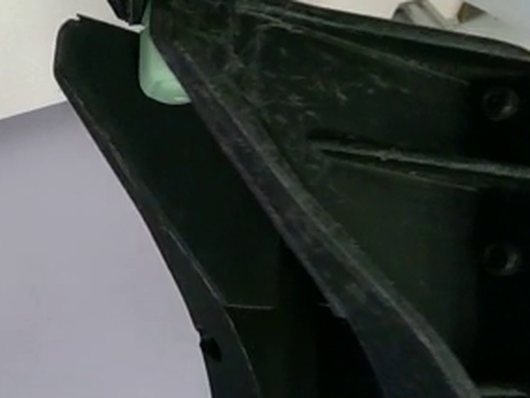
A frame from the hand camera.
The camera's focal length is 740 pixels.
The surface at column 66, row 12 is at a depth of 21 inches.
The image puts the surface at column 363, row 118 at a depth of 5 inches.
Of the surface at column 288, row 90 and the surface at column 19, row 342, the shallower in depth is the surface at column 288, row 90.
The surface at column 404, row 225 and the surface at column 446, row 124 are 1 inch apart.
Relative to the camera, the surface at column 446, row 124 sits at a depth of 6 inches.
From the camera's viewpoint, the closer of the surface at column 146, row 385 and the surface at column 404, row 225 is the surface at column 404, row 225.
